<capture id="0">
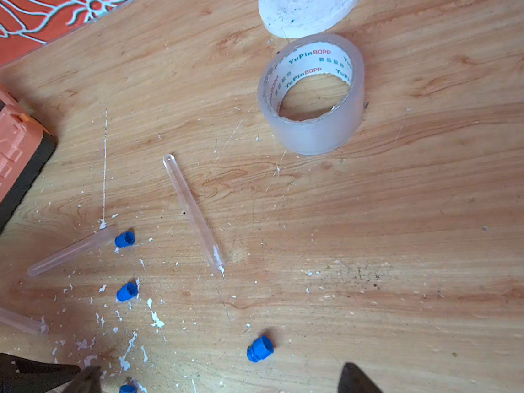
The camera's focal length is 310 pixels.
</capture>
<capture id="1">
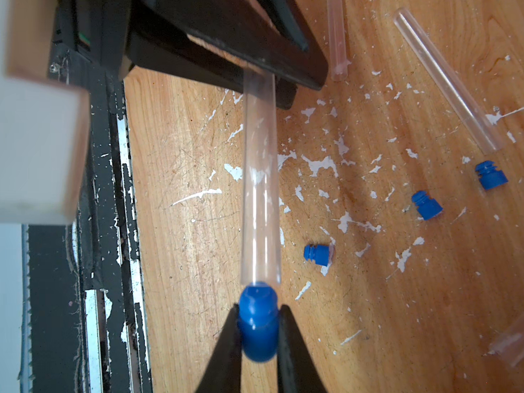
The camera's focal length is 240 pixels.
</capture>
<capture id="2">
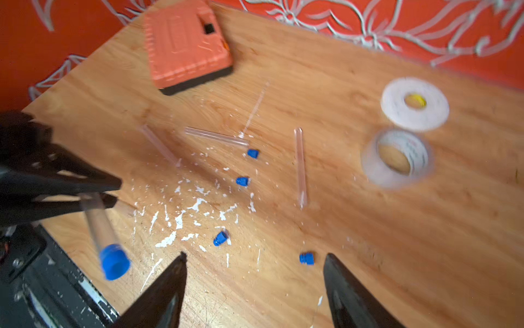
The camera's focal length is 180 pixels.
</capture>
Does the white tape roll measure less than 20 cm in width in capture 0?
Yes
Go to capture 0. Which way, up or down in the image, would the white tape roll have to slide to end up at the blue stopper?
Down
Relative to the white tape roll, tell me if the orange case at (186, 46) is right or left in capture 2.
Left
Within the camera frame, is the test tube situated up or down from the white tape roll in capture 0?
Down
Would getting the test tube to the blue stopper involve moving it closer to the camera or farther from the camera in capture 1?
Closer
